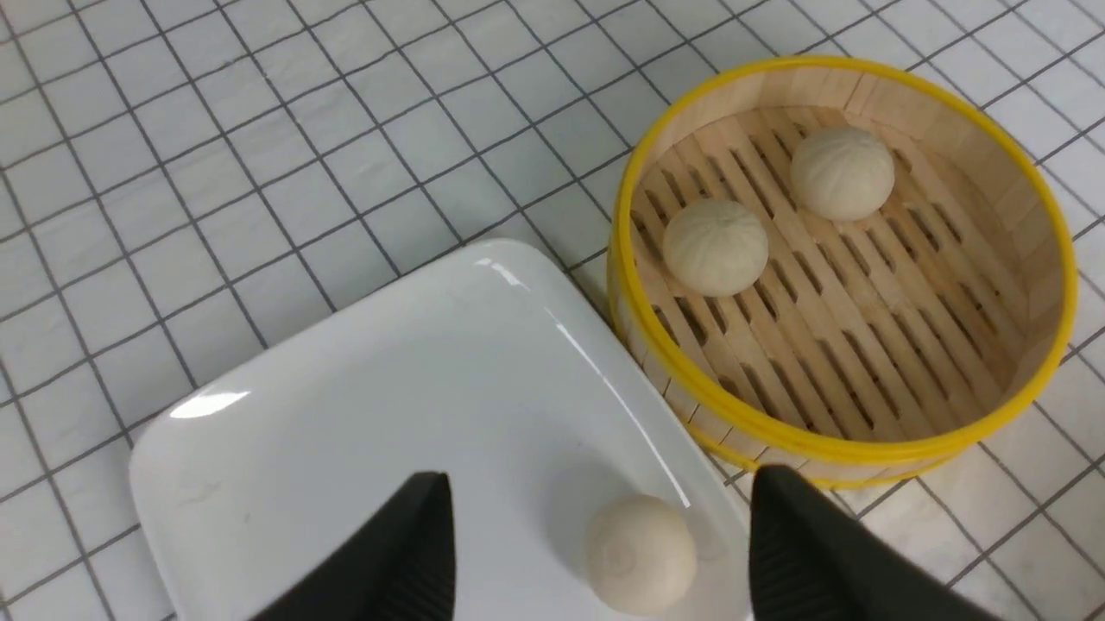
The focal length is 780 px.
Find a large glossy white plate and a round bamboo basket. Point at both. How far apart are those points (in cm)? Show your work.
Large glossy white plate: pixel (470, 378), depth: about 41.5 cm
Round bamboo basket: pixel (842, 373), depth: about 38.9 cm
Offset across the image: about 18.8 cm
Depth offset = 41.5 - 38.9 = 2.6 cm
Total distance = sqrt(offset across the image^2 + depth offset^2) = sqrt(18.8^2 + 2.6^2) = 19.0 cm
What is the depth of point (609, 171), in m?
0.476
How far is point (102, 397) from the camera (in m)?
0.417
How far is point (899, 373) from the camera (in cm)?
38.9
